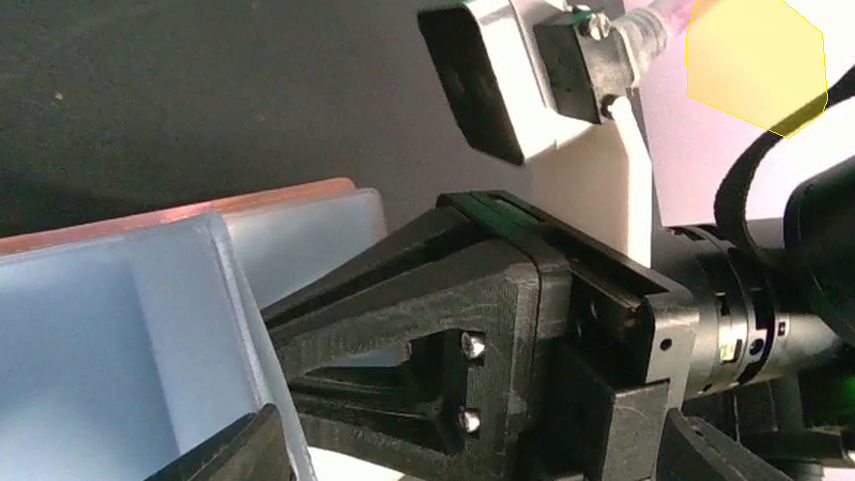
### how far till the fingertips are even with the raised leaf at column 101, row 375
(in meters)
0.020 m

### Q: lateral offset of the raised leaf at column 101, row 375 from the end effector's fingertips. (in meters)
0.076 m left

